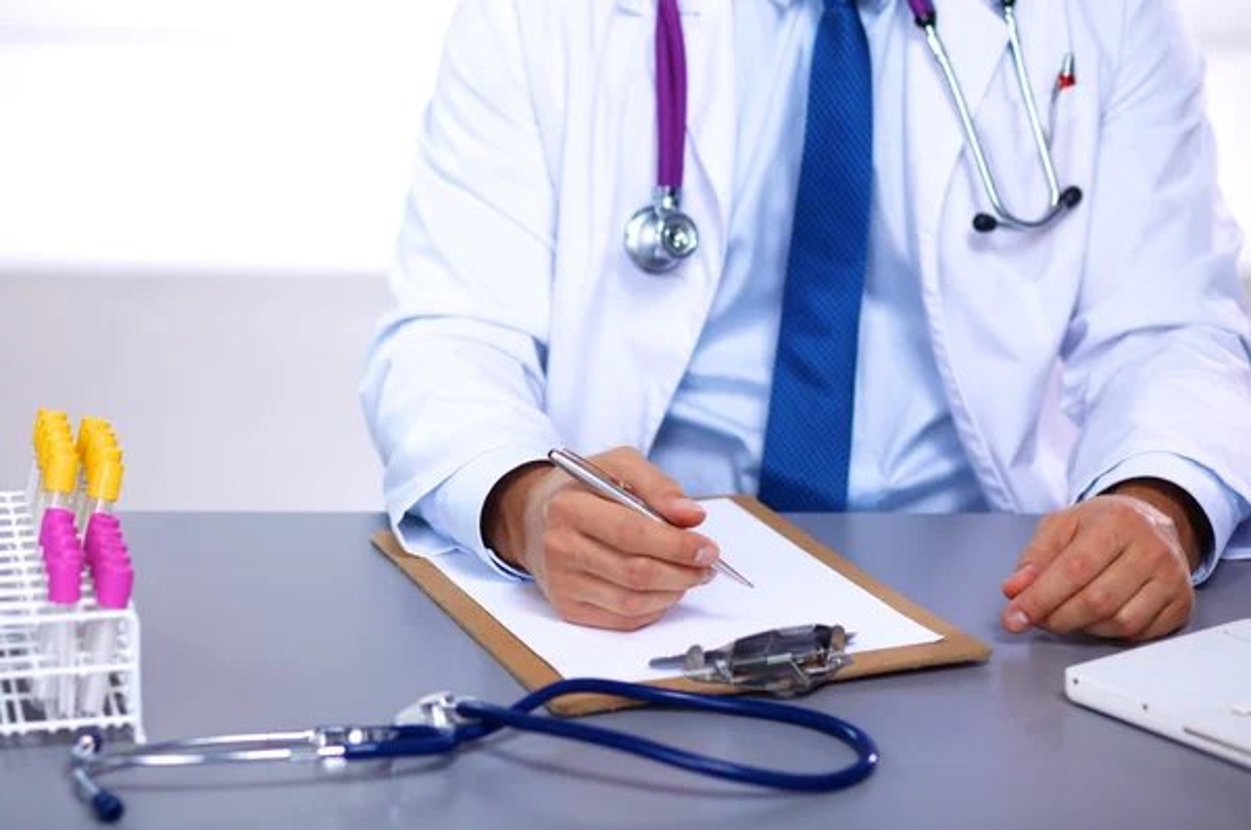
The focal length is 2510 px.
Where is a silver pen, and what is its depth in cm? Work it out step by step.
Position in the image: (622, 497)
Edge pixels: (551, 451), (753, 587)
Size in the image = sqrt((753 - 551)^2 + (587 - 451)^2) = 244 px
True size ≈ 14.4 cm
Depth = focal length * true size / size in the image = 2510 * 14.4 / 244 = 148.1 cm
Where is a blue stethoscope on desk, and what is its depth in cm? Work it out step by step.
Position in the image: (478, 724)
Edge pixels: (71, 755), (860, 730)
Size in the image = sqrt((860 - 71)^2 + (755 - 730)^2) = 789 px
True size ≈ 39.3 cm
Depth = focal length * true size / size in the image = 2510 * 39.3 / 789 = 125.0 cm
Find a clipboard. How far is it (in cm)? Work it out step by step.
Position in the image: (591, 705)
Edge pixels: (374, 543), (987, 647)
Size in the image = sqrt((987 - 374)^2 + (647 - 543)^2) = 622 px
True size ≈ 34.9 cm
Depth = focal length * true size / size in the image = 2510 * 34.9 / 622 = 140.8 cm
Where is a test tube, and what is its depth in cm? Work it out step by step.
Position in the image: (63, 630)
Edge pixels: (59, 716), (67, 536)
Size in the image = sqrt((67 - 59)^2 + (716 - 536)^2) = 180 px
True size ≈ 8.8 cm
Depth = focal length * true size / size in the image = 2510 * 8.8 / 180 = 122.7 cm
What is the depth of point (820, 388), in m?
1.866
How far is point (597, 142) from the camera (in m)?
1.885
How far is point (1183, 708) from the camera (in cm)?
131.1
